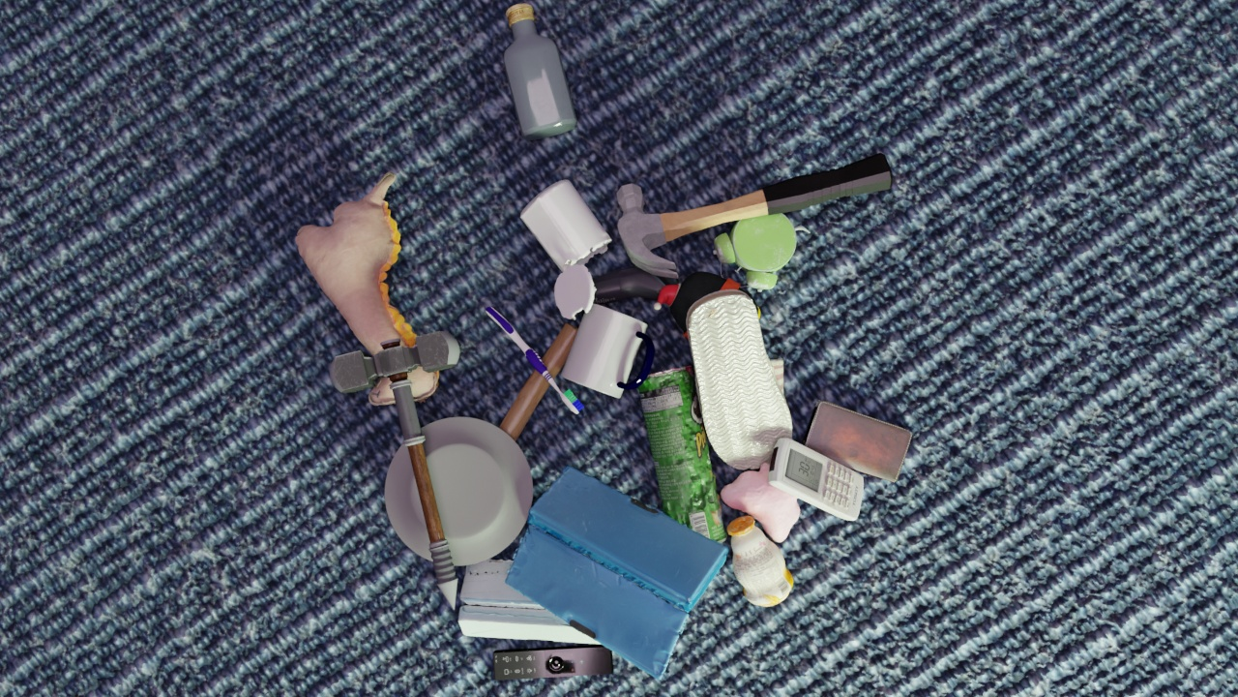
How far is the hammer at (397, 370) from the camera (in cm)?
104.8
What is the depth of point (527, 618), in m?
1.059
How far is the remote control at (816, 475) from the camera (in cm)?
108.3
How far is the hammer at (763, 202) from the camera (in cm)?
107.2
